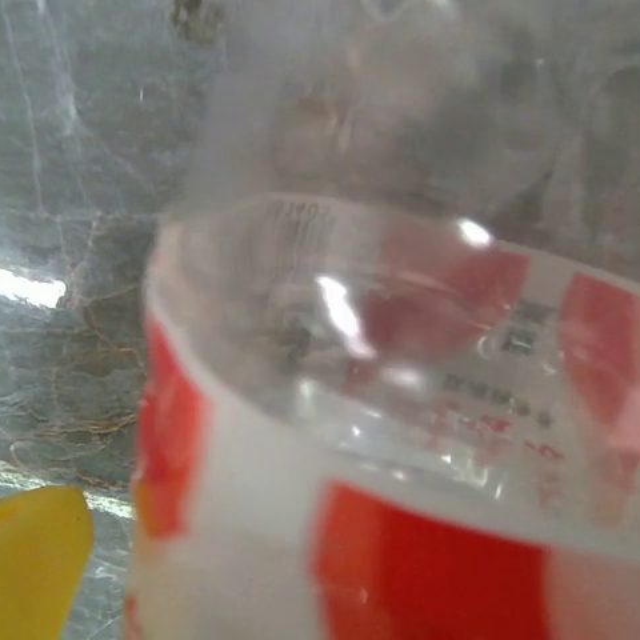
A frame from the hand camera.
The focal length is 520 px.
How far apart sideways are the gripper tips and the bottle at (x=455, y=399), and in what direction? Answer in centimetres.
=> 2 right
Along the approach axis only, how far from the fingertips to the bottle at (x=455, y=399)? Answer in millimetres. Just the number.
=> 7
